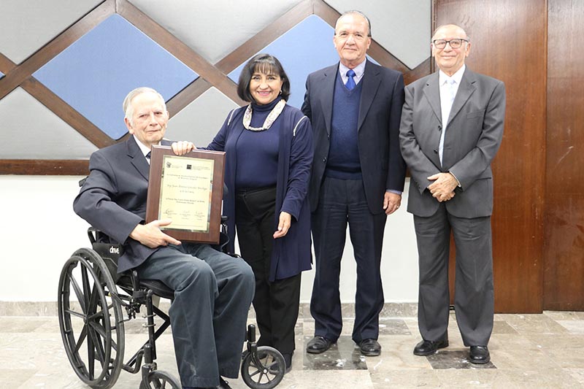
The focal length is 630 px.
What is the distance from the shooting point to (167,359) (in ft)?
9.89

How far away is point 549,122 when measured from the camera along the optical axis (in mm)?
3701

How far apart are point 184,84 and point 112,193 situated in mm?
1301

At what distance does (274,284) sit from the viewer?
2.84 m

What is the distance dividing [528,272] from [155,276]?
232 centimetres

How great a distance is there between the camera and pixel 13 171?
12.0ft

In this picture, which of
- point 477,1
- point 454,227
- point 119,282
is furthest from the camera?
point 477,1

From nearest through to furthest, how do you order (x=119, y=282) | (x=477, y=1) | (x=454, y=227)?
(x=119, y=282) → (x=454, y=227) → (x=477, y=1)

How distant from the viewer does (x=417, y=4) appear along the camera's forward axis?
11.7 ft

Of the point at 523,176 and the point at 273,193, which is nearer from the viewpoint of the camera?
the point at 273,193

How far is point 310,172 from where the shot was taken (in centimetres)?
291

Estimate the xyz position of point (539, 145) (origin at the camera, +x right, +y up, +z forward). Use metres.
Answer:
(1.41, 0.28, 3.62)

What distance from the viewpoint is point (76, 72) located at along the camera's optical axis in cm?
362

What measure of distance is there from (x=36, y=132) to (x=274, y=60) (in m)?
1.65

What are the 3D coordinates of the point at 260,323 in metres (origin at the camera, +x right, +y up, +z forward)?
(-0.14, -0.60, 2.93)

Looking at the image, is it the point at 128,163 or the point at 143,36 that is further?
the point at 143,36

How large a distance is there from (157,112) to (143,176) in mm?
274

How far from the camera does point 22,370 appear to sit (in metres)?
2.88

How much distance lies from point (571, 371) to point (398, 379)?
2.53ft

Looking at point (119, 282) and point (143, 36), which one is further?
point (143, 36)

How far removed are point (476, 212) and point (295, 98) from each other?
129cm

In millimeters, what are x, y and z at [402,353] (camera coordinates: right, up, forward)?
(537, -773, 3082)

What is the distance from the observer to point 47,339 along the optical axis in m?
3.32
